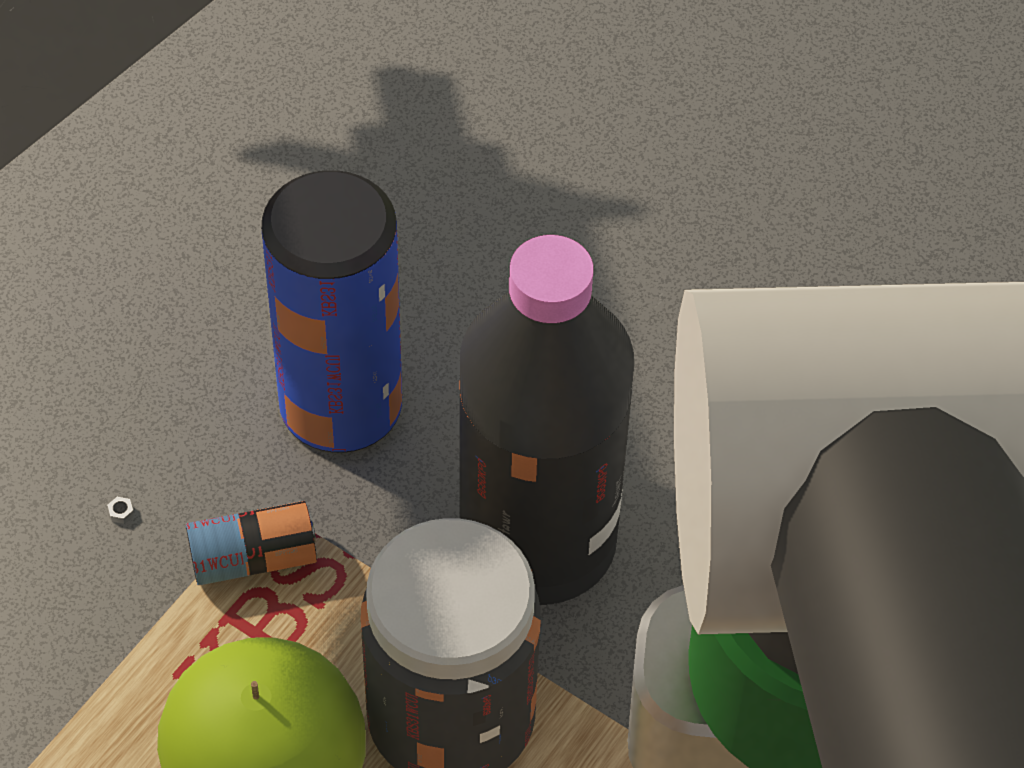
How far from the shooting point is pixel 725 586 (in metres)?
0.579

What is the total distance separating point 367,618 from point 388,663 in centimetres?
2.0

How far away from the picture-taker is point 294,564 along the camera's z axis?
42.59 inches

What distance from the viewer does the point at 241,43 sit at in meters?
1.256

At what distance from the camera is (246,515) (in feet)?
3.541

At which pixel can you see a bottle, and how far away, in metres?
[547,418], 0.976 metres

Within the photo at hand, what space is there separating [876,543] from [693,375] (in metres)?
0.078

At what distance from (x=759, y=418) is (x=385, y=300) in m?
0.494

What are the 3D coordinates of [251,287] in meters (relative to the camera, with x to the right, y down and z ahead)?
(-0.116, -0.043, 1.176)

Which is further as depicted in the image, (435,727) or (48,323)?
(48,323)

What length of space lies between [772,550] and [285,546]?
524 mm

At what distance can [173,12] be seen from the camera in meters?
2.152

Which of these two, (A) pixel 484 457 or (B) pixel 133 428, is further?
(B) pixel 133 428

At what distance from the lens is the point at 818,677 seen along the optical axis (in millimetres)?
530

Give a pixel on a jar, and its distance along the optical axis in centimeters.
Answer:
[450, 647], 95.6 centimeters

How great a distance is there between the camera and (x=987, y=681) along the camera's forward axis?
0.494 m

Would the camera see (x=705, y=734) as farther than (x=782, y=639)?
Yes

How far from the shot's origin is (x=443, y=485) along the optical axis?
1.120 metres

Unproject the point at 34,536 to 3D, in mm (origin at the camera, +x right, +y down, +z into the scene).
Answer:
(-200, 64, 1102)
